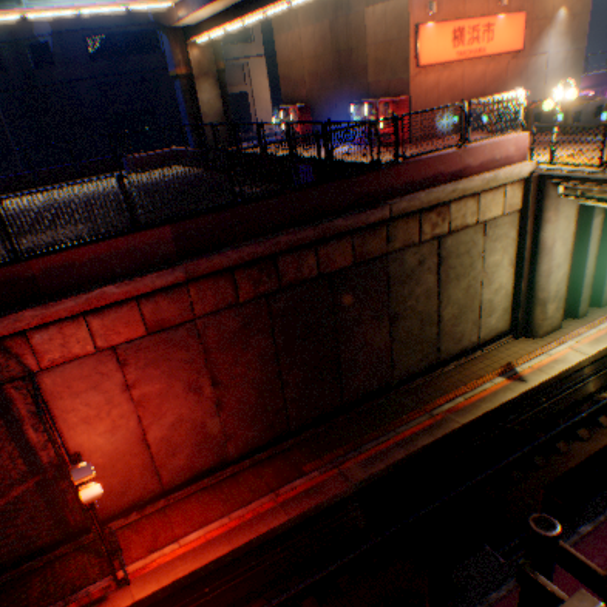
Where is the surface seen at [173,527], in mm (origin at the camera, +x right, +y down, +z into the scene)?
(-3376, 5860, 12218)

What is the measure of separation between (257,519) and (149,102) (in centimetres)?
3779

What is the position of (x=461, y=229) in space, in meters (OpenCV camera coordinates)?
(4.96, -2.24, 16.10)

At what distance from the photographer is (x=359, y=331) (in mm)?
15117

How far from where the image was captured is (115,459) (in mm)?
12064

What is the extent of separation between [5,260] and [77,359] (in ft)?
8.30

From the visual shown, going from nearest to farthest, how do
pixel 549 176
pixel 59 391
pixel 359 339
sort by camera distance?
pixel 59 391 → pixel 359 339 → pixel 549 176

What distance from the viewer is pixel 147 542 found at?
1184 cm

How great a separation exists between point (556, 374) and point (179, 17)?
2463 cm

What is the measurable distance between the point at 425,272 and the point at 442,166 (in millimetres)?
3146

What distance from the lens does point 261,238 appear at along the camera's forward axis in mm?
12619

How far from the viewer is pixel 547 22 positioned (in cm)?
2670

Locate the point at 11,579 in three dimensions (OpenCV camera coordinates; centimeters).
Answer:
(-714, 678, 1125)

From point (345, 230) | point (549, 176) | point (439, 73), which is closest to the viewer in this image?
point (345, 230)

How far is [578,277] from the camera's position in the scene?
753 inches

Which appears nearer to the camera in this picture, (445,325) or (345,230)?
(345,230)

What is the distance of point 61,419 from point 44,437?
571 mm

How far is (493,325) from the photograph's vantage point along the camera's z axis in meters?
18.4

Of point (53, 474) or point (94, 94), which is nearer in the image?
point (53, 474)

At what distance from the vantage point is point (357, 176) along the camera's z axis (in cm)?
1374

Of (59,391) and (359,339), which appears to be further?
(359,339)

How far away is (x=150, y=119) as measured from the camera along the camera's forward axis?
4448 centimetres

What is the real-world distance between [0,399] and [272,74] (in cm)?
4808
